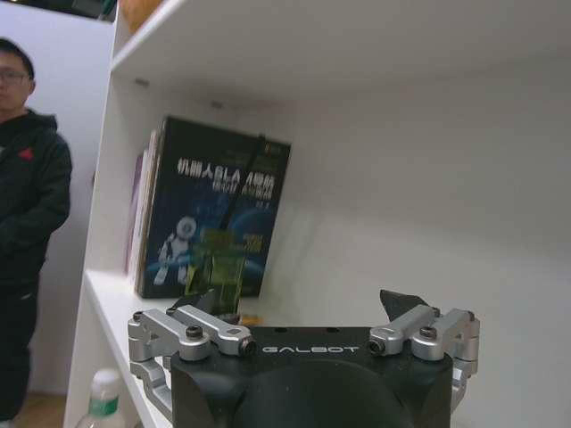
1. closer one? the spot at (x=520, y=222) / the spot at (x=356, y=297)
Comparing the spot at (x=520, y=222) with the spot at (x=356, y=297), the nearer to the camera is the spot at (x=520, y=222).
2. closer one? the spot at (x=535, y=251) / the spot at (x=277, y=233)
Comparing the spot at (x=535, y=251) with the spot at (x=277, y=233), the nearer to the camera is the spot at (x=535, y=251).
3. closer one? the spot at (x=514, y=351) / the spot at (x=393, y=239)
Comparing the spot at (x=514, y=351) with the spot at (x=393, y=239), the nearer to the camera is the spot at (x=514, y=351).
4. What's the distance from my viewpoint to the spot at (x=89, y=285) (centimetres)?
The distance from the camera to the spot at (x=89, y=285) is 54.3 cm.
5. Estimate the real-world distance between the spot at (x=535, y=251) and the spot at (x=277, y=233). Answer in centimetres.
The segment joining the spot at (x=535, y=251) and the spot at (x=277, y=233) has a length of 35.6 cm.
